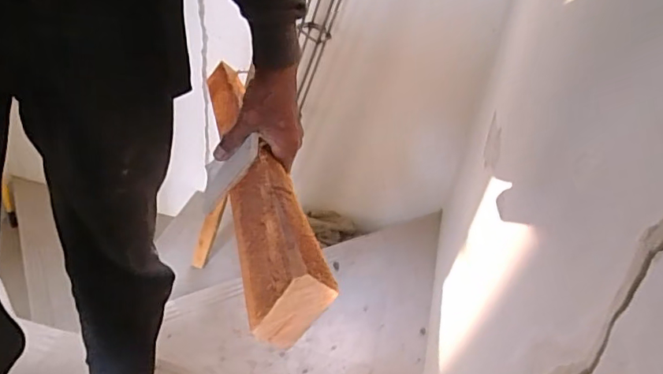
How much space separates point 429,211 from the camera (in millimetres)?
1620

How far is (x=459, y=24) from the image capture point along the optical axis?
1.29 meters

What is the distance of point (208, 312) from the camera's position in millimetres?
1288

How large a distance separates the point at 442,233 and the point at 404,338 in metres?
0.37

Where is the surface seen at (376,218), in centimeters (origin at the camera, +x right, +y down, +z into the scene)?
(14.0, 9.7, 158.2)

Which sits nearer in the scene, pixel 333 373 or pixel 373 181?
pixel 333 373

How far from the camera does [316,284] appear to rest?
12.87 inches

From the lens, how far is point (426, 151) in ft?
5.04

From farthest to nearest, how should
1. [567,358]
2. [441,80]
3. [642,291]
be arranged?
[441,80], [567,358], [642,291]

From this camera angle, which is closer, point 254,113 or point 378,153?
point 254,113

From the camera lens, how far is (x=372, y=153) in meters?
1.59

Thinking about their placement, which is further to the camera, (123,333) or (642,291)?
(123,333)

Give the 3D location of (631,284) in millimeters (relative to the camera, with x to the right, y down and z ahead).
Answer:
(187, 61, 317)

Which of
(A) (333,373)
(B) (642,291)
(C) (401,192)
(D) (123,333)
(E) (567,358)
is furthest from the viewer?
(C) (401,192)

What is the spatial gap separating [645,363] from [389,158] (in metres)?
1.32

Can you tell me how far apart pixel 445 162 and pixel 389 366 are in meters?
0.63

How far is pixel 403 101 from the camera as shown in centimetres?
150.4

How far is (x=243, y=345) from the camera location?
123.9cm

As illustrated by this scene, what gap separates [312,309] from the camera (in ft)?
1.11

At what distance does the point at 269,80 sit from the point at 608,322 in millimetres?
382

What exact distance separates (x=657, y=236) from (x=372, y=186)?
1.29 metres

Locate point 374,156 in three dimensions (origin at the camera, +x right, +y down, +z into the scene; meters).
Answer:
(0.134, -0.095, 1.594)

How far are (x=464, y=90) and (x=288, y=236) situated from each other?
1.14m
